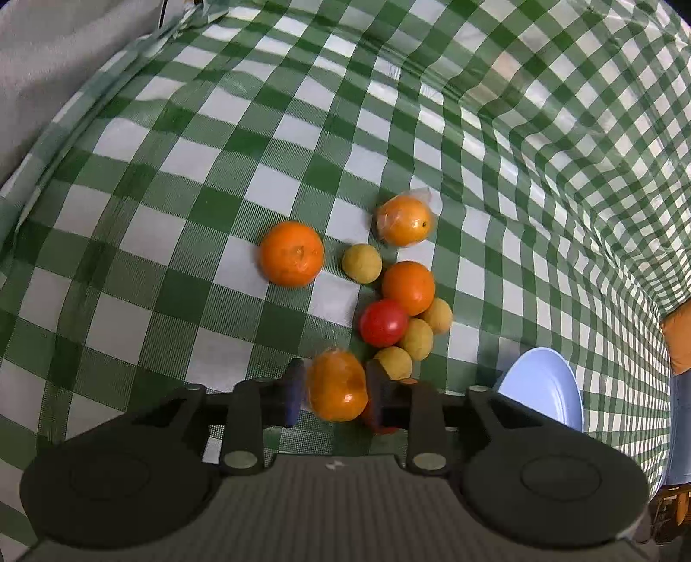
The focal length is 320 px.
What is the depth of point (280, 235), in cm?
17.5
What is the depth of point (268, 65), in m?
0.236
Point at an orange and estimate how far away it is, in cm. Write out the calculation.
Position in the image: (291, 252)
Opposite edges: (291, 221), (291, 287)
Apparent span = 287 - 221 = 66 px
Real span ≈ 3.8 cm
Distance from the camera = focal length * real span / apparent span = 320 * 3.8 / 66 = 18.4 cm
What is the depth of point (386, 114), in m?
0.282
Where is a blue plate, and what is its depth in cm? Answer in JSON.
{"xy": [540, 381], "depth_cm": 27.2}
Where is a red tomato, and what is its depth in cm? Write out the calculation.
Position in the image: (385, 319)
Opposite edges: (371, 344), (395, 301)
Apparent span = sqrt((395 - 371)^2 + (344 - 301)^2) = 49 px
Real span ≈ 3.2 cm
Distance from the camera = focal length * real span / apparent span = 320 * 3.2 / 49 = 20.9 cm
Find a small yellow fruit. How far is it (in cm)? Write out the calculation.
Position in the image: (361, 264)
Opposite edges: (348, 248), (377, 277)
Apparent span = sqrt((377 - 348)^2 + (277 - 248)^2) = 41 px
Real span ≈ 2.7 cm
Distance from the camera = focal length * real span / apparent span = 320 * 2.7 / 41 = 21.1 cm
